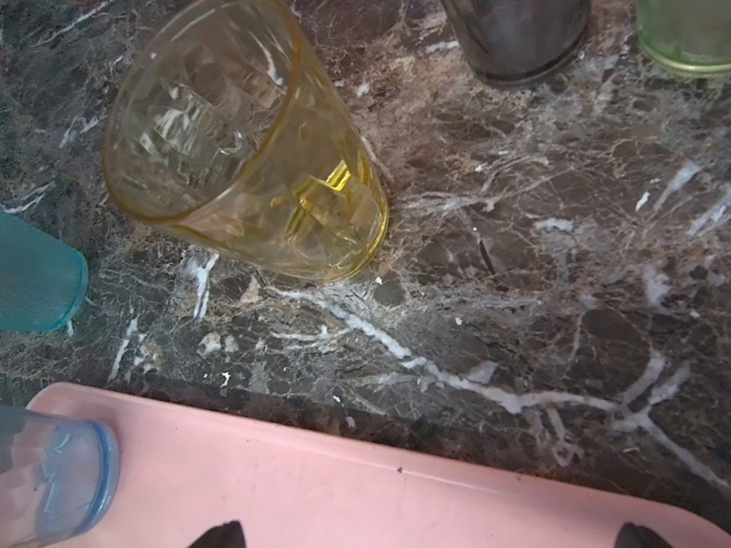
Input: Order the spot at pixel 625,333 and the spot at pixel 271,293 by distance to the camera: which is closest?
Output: the spot at pixel 625,333
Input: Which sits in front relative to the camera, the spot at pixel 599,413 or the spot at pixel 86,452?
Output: the spot at pixel 599,413
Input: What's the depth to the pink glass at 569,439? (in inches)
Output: There isn't a pink glass in this view.
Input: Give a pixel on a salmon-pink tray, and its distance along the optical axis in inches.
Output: 415,539, 6.0 inches
